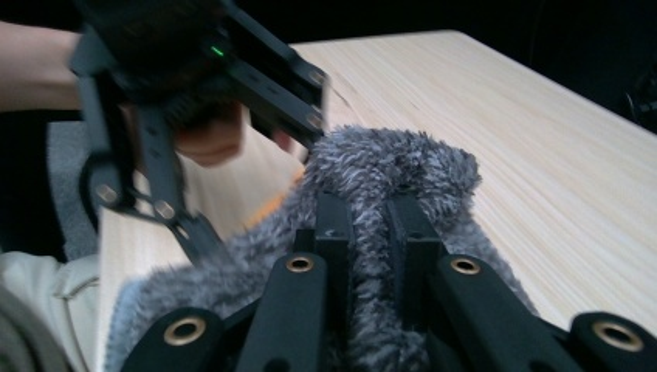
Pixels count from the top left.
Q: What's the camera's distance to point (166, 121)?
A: ~0.146 m
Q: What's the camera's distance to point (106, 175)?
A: ~0.130 m
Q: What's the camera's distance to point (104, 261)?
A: ~0.229 m
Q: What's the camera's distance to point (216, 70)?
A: ~0.150 m
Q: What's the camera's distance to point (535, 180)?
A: ~0.328 m
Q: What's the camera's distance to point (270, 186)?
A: ~0.295 m
